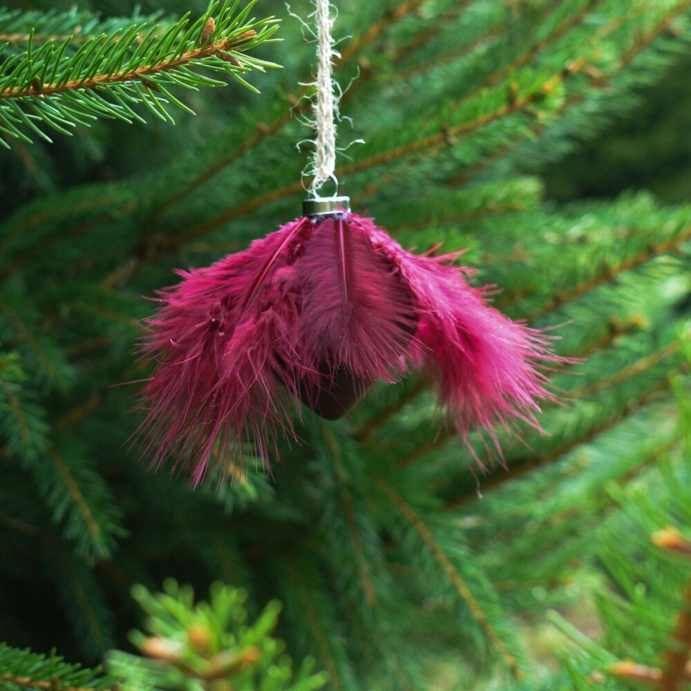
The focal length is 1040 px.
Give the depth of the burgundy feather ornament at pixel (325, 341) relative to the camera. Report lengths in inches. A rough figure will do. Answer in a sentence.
Measured from the camera, the burgundy feather ornament at pixel (325, 341) is 11 inches away.

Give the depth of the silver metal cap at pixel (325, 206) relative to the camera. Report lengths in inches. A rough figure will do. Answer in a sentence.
Measured from the camera, the silver metal cap at pixel (325, 206) is 11 inches away.

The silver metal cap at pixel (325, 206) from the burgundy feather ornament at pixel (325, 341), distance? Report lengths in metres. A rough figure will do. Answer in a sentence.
The actual distance between the silver metal cap at pixel (325, 206) and the burgundy feather ornament at pixel (325, 341) is close to 0.04 metres.

